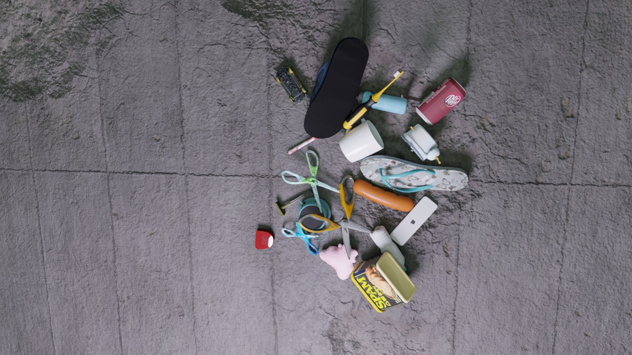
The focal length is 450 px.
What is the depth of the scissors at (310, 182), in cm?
118.3
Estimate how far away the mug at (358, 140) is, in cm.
114.7
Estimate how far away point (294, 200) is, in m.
1.22
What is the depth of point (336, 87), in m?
1.09
